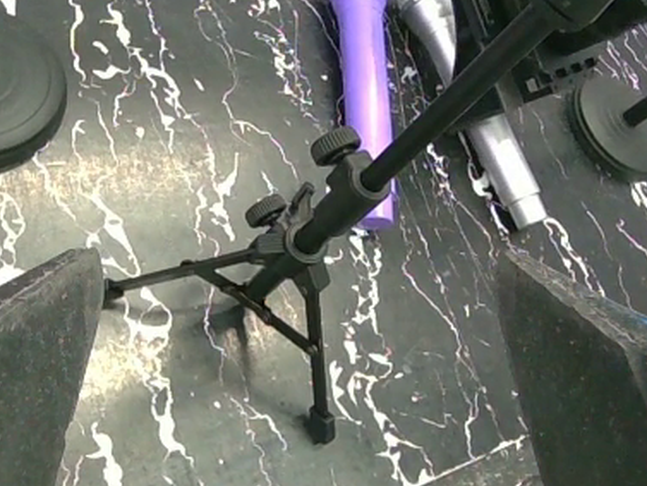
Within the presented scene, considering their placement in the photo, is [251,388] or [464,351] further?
[464,351]

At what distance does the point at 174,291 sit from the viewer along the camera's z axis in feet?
1.30

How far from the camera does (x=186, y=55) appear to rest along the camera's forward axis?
46.3 centimetres

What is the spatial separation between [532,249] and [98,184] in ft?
1.08

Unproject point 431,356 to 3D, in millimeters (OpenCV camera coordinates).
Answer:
(71, 74, 455)

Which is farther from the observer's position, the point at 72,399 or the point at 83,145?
the point at 83,145

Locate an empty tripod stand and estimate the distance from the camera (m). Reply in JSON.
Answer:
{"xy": [285, 267], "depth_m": 0.335}

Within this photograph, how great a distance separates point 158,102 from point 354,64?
0.15 m

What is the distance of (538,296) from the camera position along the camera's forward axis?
0.416 feet

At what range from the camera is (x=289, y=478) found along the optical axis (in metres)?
0.39

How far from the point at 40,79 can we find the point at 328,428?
0.27m

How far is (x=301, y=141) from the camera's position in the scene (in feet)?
1.56

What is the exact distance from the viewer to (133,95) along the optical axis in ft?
1.42

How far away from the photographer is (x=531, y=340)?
0.13 metres

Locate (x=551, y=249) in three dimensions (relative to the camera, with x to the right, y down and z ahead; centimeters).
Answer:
(18.1, 0.5, 54.0)

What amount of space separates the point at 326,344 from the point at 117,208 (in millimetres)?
153

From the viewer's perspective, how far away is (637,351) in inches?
3.63

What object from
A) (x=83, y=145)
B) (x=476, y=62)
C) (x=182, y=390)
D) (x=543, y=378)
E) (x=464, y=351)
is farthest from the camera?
(x=464, y=351)
